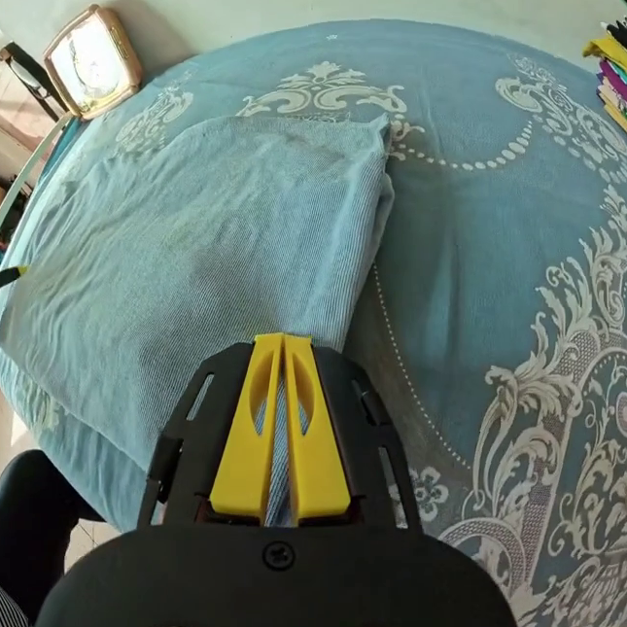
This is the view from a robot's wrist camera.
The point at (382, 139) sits 227 mm from the camera.
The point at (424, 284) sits 188 mm from the camera.
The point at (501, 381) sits 155 mm from the camera.
